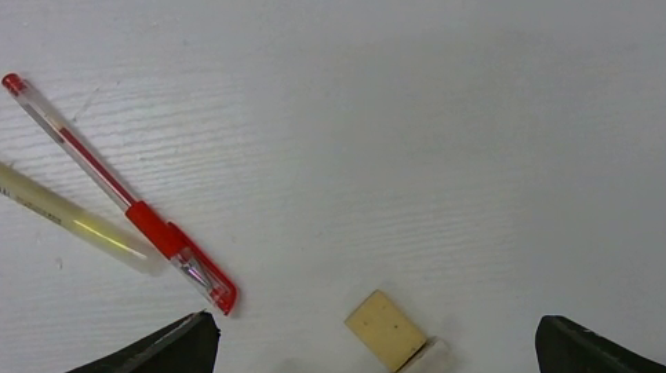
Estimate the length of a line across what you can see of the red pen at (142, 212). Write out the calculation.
Actual size ~ 14.6 cm
Edges: (5, 76), (234, 304)
Size in the image = sqrt((234 - 5)**2 + (304 - 76)**2) = 323 px
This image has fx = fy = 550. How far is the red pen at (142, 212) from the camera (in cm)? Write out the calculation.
Distance = focal length * actual size / size in the image = 550 * 14.6 / 323 = 24.9 cm
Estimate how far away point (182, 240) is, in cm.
24.6
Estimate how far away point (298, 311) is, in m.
0.252
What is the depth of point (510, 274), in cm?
25.9
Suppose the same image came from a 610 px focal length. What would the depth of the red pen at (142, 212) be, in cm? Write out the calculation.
Distance = focal length * actual size / size in the image = 610 * 14.6 / 323 = 27.6 cm
